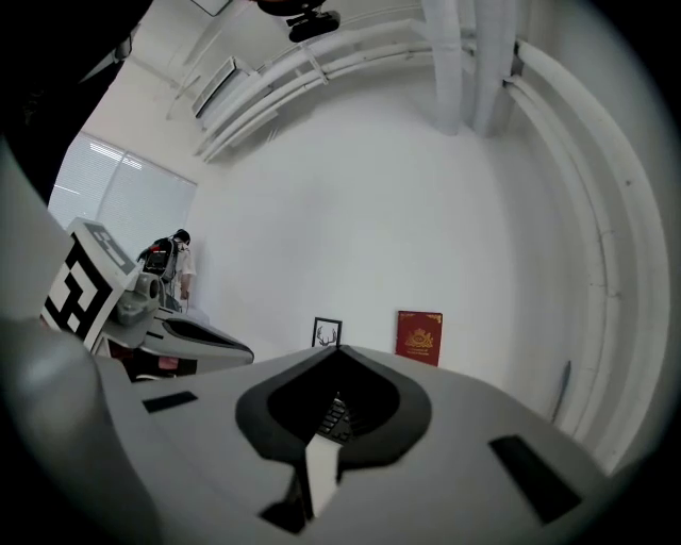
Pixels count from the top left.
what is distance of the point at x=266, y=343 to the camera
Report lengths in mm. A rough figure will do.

I'd say 935 mm.

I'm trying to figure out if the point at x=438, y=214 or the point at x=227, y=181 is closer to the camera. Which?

I'd say the point at x=438, y=214.

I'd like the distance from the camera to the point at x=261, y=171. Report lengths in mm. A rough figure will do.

Depth: 1373 mm.

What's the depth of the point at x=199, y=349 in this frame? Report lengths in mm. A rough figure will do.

The camera is 87 mm from the point at x=199, y=349.

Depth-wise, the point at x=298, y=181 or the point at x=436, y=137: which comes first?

The point at x=436, y=137 is nearer.

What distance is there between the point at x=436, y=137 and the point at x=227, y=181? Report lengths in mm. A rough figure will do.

That's roughly 2433 mm.

